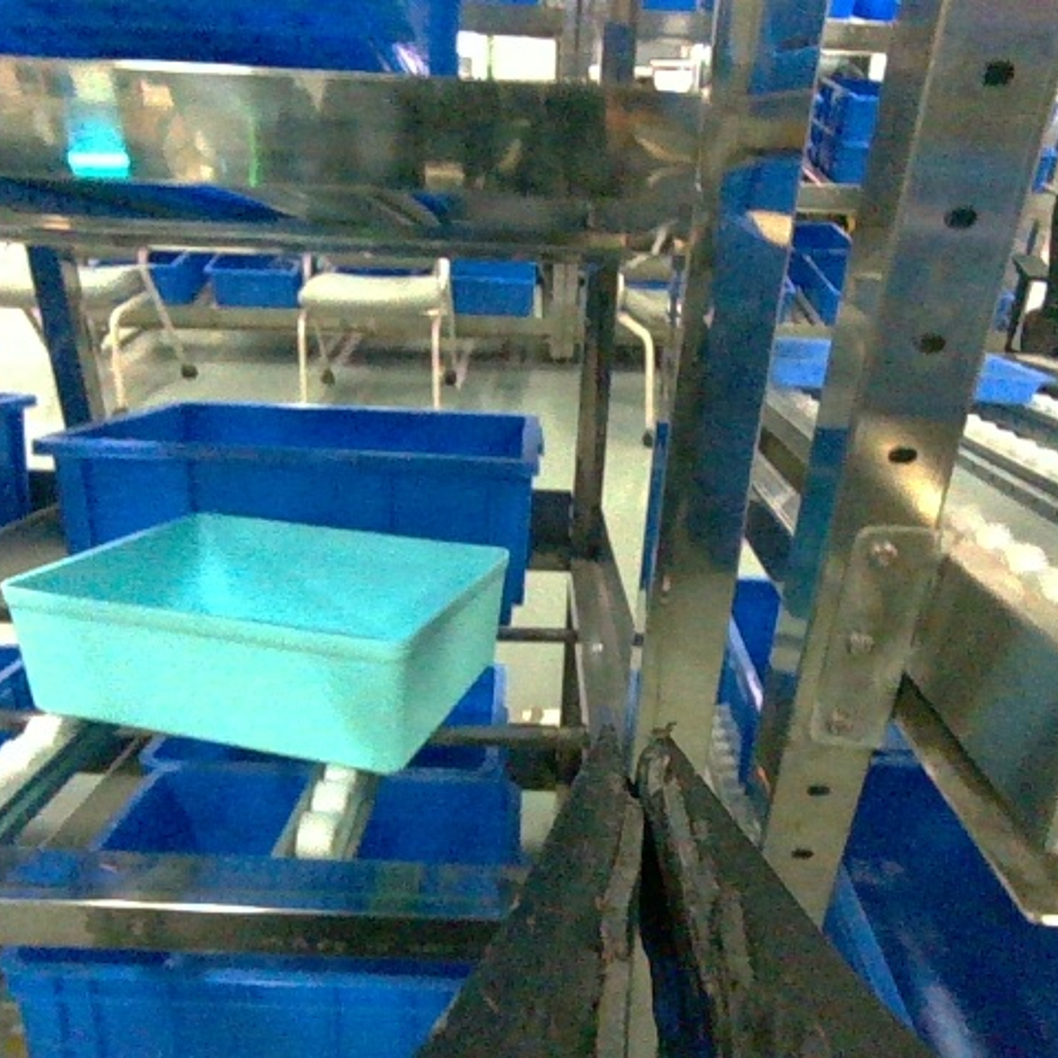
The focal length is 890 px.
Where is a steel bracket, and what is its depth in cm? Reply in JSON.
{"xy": [891, 571], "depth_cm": 40.5}
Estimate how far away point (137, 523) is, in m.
0.89
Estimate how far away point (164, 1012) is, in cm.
75.0
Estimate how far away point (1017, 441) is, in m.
0.78
